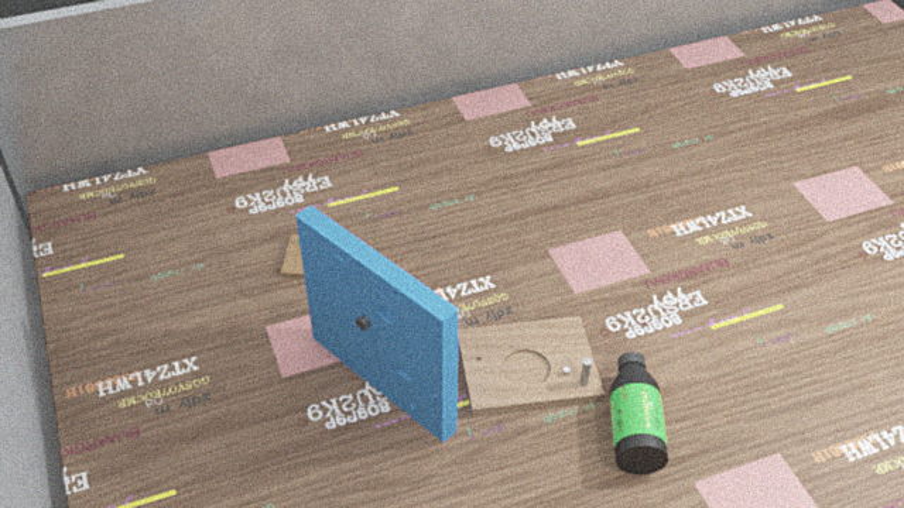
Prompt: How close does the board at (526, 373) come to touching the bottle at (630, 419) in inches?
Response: roughly 0.3 inches

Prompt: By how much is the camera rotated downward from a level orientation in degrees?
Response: roughly 45 degrees

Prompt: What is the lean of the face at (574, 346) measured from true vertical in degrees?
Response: roughly 90 degrees

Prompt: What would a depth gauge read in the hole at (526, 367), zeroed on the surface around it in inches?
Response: roughly 0.2 inches

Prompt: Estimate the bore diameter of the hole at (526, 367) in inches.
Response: roughly 2.1 inches

